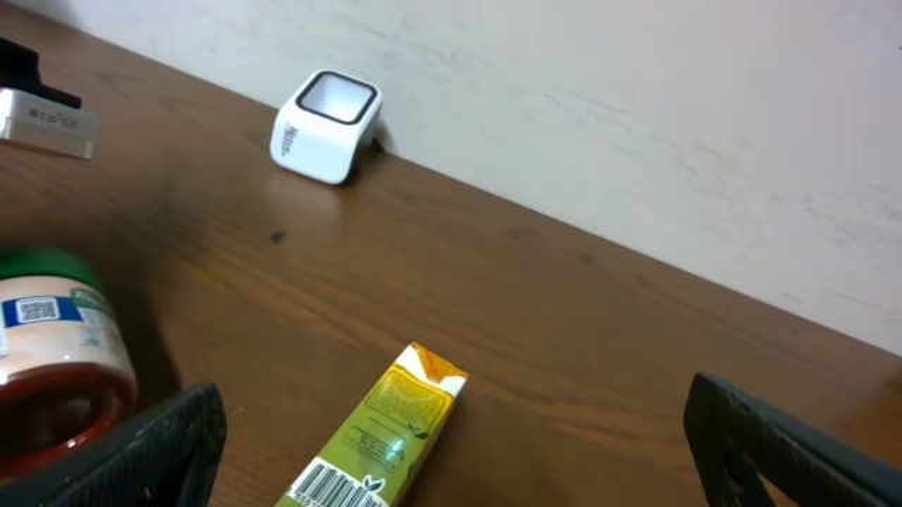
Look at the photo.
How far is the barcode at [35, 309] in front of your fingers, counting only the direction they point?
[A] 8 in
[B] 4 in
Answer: [B]
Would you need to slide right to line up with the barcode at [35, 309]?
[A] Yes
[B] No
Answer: [B]
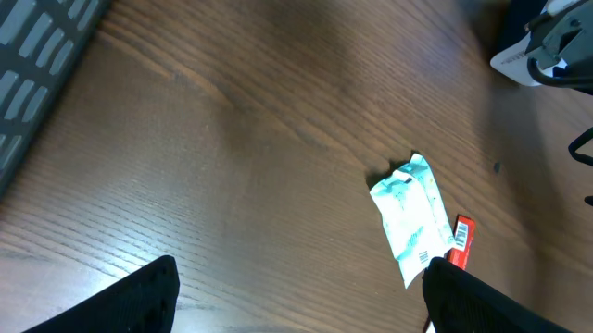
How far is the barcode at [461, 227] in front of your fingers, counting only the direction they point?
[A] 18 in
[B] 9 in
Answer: [B]
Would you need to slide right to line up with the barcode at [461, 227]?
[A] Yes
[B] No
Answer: [A]
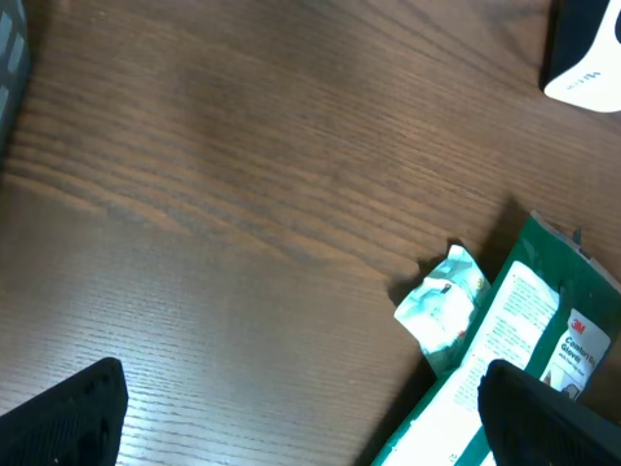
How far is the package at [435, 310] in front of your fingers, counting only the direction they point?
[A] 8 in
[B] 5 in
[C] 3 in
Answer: [A]
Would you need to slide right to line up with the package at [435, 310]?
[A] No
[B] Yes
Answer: [B]
